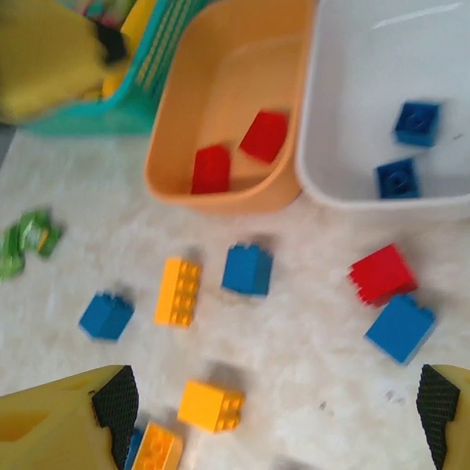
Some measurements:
<question>If a visual-servo error is the blue brick at 403,327's pixel position minus the yellow brick at 160,452's, does the x part of that error point left or right?
a. left
b. right</question>
<answer>b</answer>
<question>From the camera's perspective, should a hand pushing the orange-yellow lego at 210,406 sideways away from the gripper start on its left or right side?
a. right
b. left</question>
<answer>a</answer>
<question>Hit the yellow brick at 160,452 from its right side, as seen in the image: would it move toward the picture's middle?
a. yes
b. no</question>
<answer>b</answer>
<question>To set a block down between the blue brick at 403,327 and the orange-yellow lego at 210,406 in the image, which side of the blue brick at 403,327 should it go on, left or right?
a. right
b. left</question>
<answer>b</answer>
